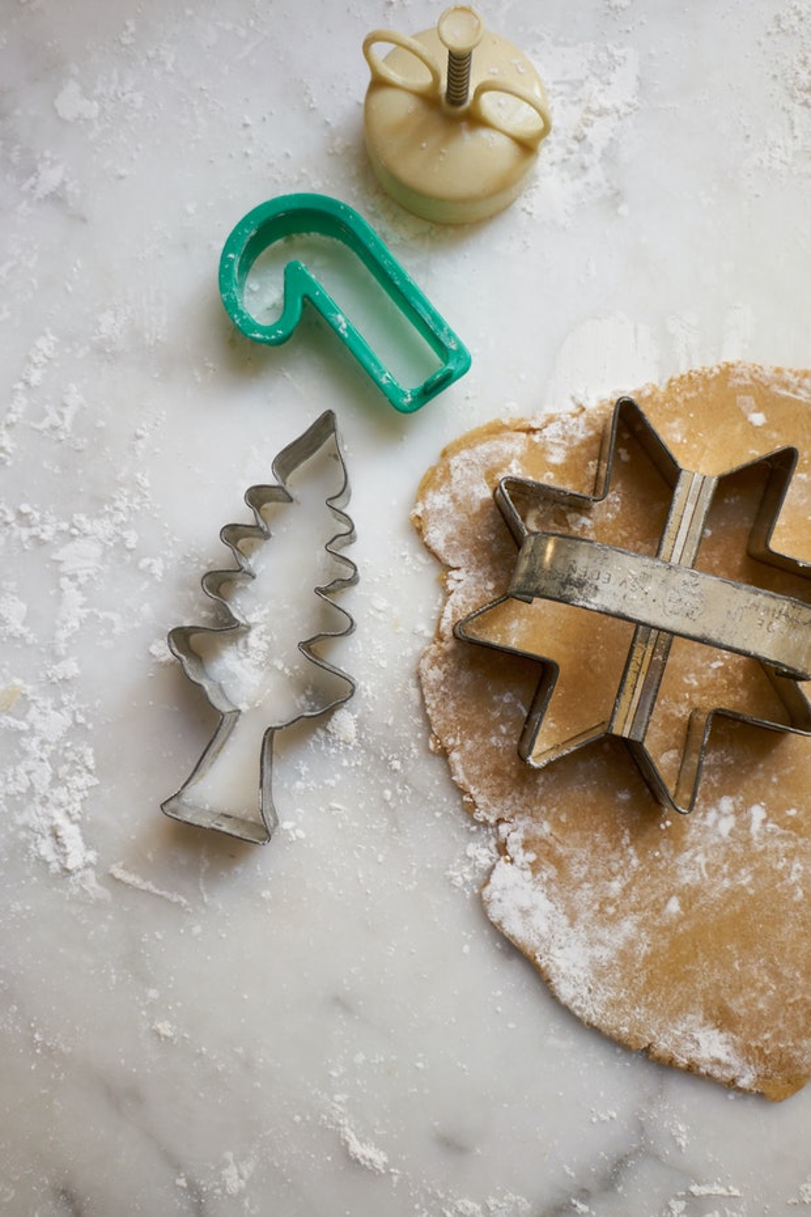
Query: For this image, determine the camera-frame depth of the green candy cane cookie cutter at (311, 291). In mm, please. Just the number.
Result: 366
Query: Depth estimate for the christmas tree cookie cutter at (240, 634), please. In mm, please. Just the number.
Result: 369
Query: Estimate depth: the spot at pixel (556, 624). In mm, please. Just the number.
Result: 363
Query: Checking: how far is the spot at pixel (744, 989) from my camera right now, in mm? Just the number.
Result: 357
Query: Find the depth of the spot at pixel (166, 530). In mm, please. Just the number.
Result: 375
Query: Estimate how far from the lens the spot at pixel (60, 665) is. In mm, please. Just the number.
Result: 372
